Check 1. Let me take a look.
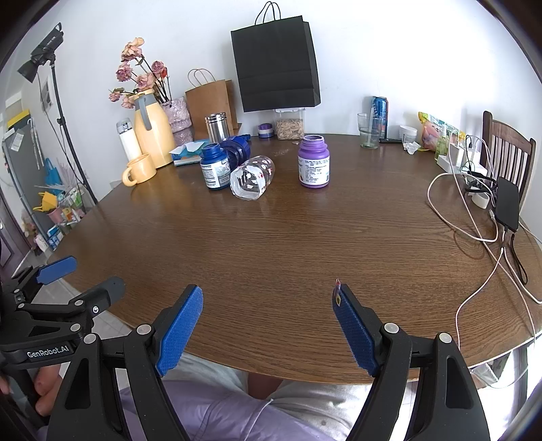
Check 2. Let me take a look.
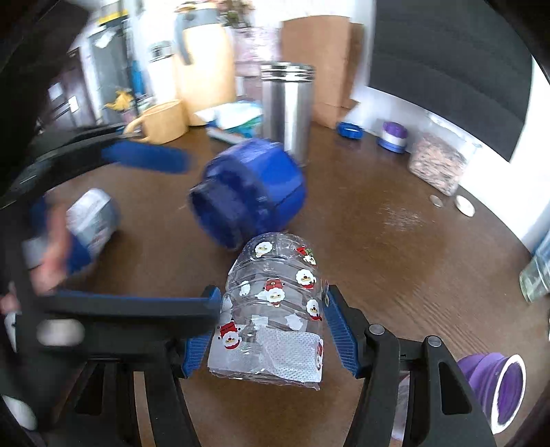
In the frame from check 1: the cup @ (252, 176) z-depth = 0.382 m
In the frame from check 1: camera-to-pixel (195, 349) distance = 0.198 m
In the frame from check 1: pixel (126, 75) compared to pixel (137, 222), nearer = pixel (137, 222)
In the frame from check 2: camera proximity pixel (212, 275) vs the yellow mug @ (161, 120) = pixel (212, 275)
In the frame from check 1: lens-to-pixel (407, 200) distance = 0.349 m
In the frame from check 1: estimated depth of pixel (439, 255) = 0.237 m
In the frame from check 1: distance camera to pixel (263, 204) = 0.398 m
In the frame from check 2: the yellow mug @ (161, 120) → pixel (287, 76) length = 0.284 m
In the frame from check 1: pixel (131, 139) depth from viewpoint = 0.609 m
